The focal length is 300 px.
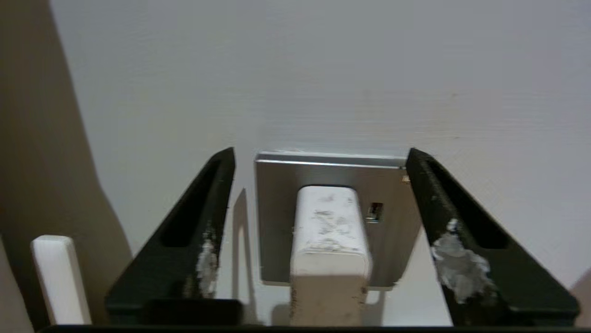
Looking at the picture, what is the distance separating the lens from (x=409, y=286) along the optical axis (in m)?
0.200

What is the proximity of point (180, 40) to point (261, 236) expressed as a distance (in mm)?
107

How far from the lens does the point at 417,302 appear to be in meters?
0.207

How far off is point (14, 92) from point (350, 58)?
153mm

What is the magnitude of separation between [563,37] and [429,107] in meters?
0.056

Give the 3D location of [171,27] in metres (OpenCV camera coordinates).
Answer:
(-0.050, -0.059, 0.120)

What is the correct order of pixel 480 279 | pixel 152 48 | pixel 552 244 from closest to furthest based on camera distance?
pixel 480 279, pixel 152 48, pixel 552 244

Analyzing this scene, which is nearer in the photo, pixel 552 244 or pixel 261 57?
pixel 261 57

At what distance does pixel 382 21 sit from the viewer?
117 millimetres

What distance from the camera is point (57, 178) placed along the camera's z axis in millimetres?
160

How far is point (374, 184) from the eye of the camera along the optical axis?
0.152 meters

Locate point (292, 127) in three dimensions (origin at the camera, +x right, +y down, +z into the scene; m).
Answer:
(-0.001, -0.021, 0.141)

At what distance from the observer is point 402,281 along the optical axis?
0.648ft

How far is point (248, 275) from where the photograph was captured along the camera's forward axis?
0.652 feet

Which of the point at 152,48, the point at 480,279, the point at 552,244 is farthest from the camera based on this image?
the point at 552,244

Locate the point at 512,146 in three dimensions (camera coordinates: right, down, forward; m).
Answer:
(0.106, -0.012, 0.143)

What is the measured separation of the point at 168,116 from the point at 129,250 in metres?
0.100

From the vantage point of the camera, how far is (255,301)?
0.696 ft

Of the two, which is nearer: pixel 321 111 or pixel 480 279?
pixel 480 279

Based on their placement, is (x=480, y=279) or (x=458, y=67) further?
(x=458, y=67)

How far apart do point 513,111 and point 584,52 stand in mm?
32

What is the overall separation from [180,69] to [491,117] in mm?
142

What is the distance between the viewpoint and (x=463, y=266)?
0.079 meters
